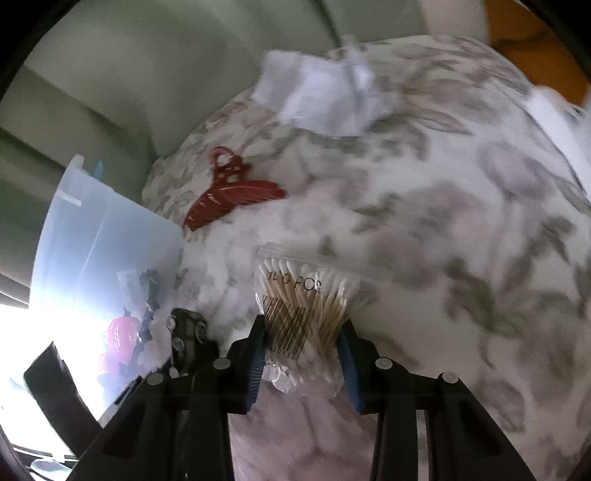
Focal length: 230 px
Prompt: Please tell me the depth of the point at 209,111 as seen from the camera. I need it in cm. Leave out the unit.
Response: 29.5

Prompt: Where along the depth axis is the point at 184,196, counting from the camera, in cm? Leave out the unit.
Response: 27.7

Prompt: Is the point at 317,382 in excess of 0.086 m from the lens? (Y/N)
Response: Y.

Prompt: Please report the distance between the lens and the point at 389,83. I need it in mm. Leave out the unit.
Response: 124

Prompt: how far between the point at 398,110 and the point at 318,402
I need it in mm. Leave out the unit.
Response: 224

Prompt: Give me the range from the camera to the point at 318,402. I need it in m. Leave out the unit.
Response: 0.121

